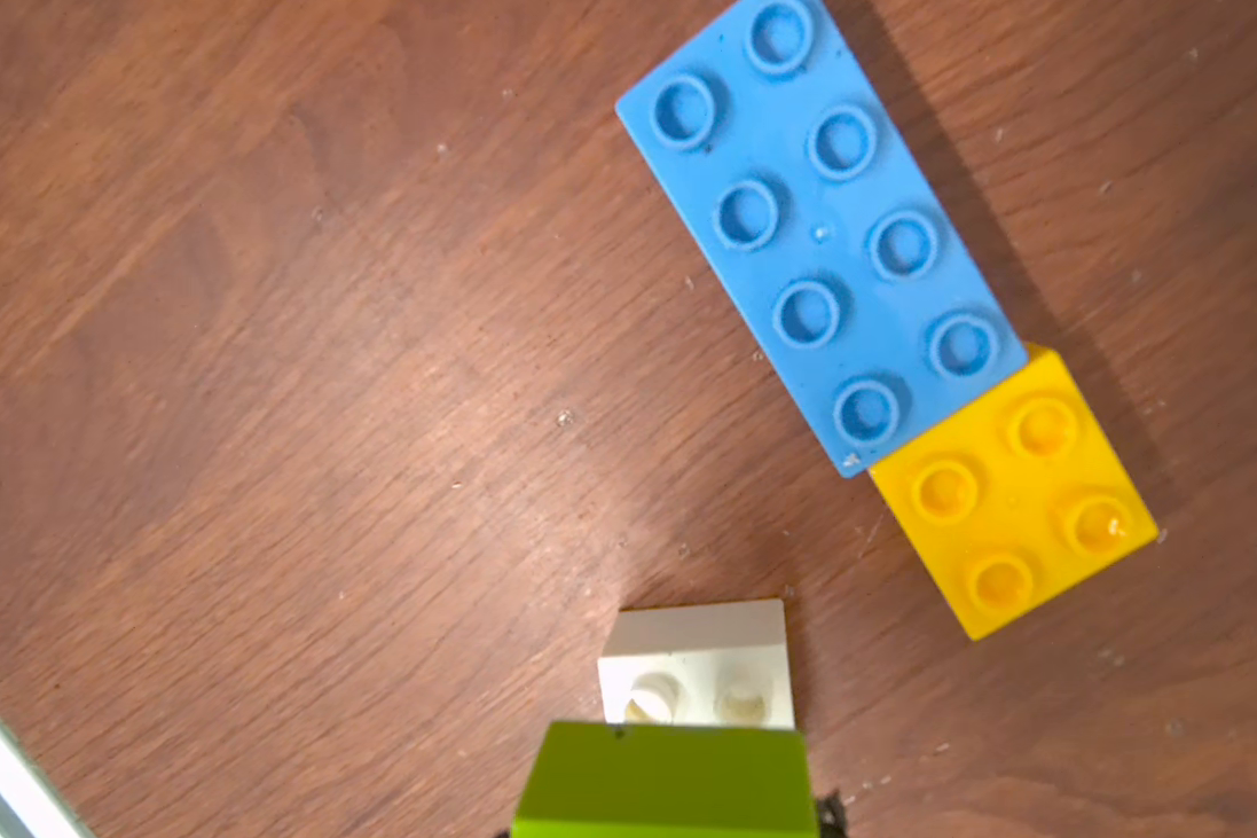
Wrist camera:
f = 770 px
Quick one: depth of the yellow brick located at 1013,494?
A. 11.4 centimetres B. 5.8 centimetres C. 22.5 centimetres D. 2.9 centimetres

A

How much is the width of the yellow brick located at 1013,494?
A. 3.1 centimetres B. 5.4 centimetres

A

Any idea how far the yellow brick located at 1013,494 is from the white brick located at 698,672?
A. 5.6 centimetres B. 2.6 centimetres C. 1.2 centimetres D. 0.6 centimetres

A

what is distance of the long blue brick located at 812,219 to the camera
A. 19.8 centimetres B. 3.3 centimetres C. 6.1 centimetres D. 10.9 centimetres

D

